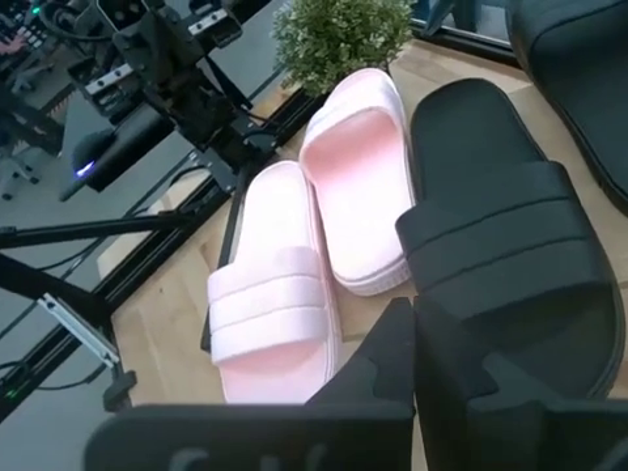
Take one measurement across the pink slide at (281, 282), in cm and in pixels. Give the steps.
Real span ≈ 9.6 cm
Edges: (209, 287), (331, 279)
Span in pixels = √((331 − 209)² + (287 − 279)²) = 122 px
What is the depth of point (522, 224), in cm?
23.6
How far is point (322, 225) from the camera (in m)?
0.37
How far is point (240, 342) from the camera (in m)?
0.30
